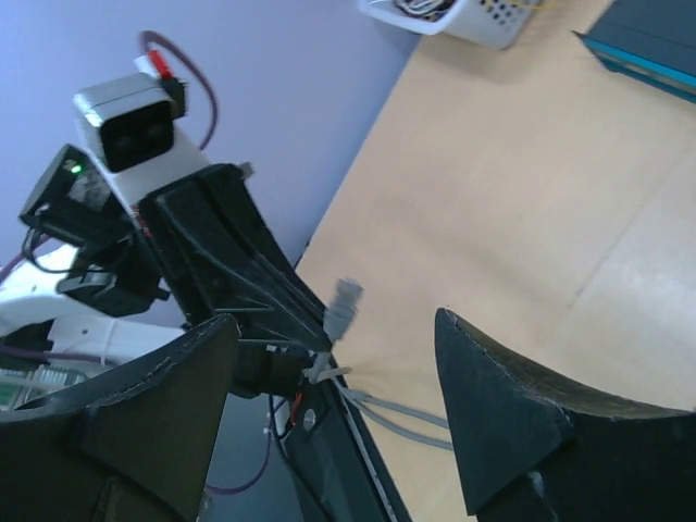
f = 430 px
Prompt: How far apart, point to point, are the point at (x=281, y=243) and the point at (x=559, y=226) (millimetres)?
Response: ~581 millimetres.

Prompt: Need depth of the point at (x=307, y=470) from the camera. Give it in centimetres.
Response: ~56.6 centimetres.

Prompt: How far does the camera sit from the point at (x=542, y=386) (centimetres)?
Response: ~8.1 centimetres.

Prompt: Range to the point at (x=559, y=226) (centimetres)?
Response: ~37.0 centimetres.

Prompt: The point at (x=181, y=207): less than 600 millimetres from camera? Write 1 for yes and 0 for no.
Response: 1

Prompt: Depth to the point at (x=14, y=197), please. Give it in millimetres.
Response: ~682 millimetres.

